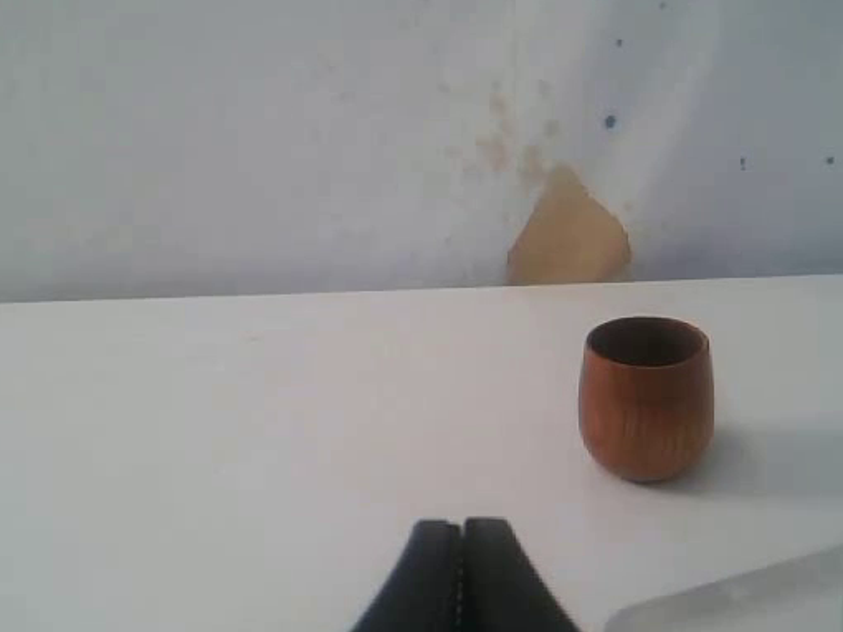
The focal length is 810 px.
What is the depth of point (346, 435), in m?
0.510
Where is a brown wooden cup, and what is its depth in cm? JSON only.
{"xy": [645, 387], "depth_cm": 41.0}
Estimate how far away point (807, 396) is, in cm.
51.1
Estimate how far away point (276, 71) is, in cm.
62.9
